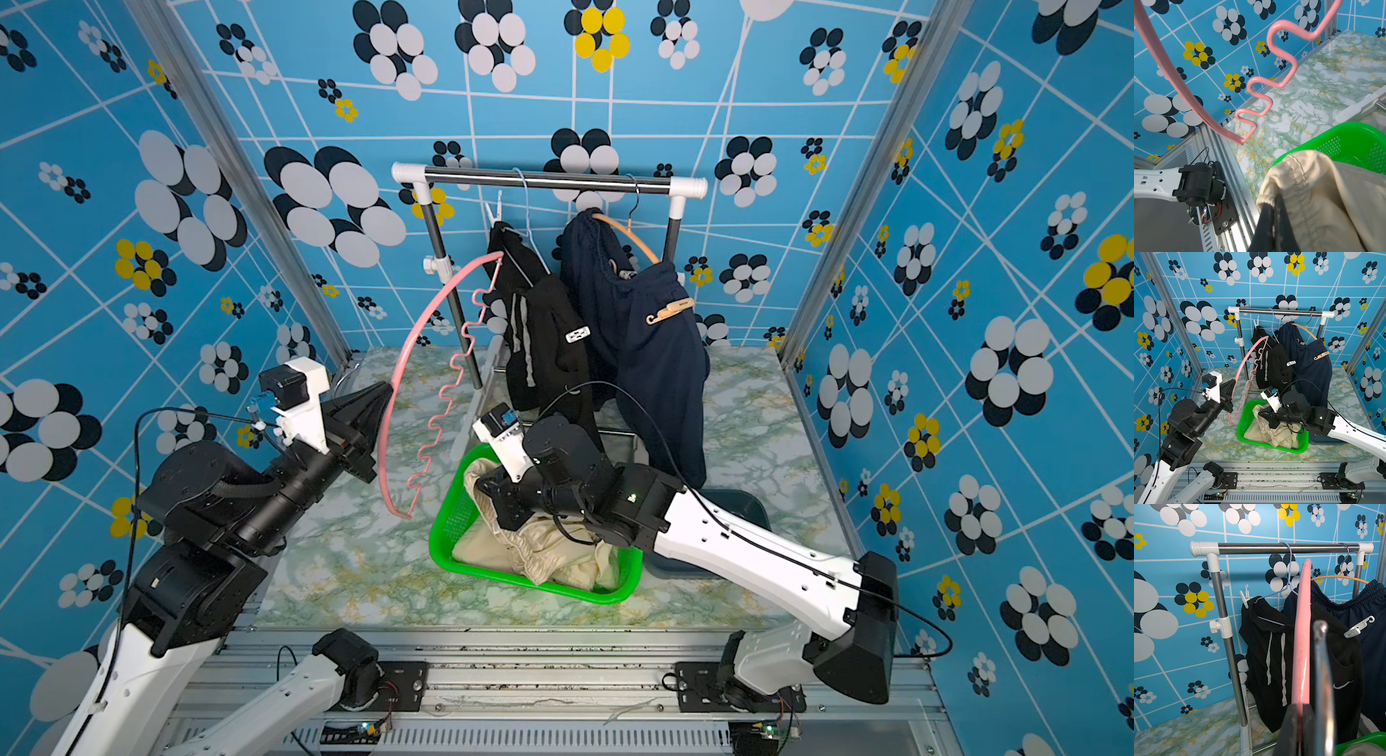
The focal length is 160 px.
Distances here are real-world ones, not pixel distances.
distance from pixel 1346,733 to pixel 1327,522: 71 cm
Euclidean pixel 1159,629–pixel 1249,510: 46 cm
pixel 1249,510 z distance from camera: 53 cm
